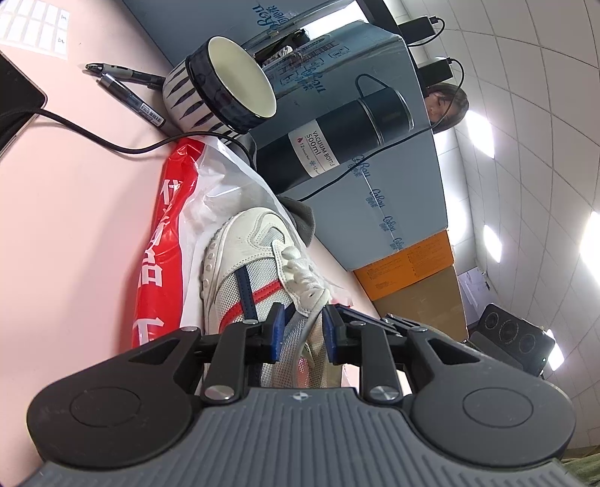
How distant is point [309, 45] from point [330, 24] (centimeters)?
354.2 centimeters
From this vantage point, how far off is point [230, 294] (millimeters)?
177 millimeters
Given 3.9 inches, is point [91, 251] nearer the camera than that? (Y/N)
N
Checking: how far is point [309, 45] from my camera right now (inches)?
15.7 inches
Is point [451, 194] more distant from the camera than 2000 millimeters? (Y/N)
Y
